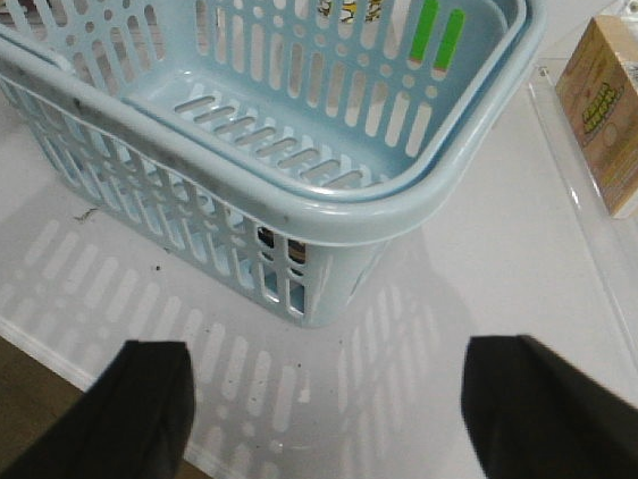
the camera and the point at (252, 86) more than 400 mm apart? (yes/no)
Yes
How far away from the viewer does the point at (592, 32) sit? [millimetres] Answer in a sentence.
In this image, the depth of the point at (592, 32) is roughly 477 mm.
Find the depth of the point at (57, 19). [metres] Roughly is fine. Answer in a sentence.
The point at (57, 19) sits 0.38 m from the camera.
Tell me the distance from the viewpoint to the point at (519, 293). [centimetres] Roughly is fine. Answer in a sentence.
The camera is separated from the point at (519, 293) by 42 cm.
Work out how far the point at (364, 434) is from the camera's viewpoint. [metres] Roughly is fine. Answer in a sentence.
Measured from the camera, the point at (364, 434) is 0.36 m away.
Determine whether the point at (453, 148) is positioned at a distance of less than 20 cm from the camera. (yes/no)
No
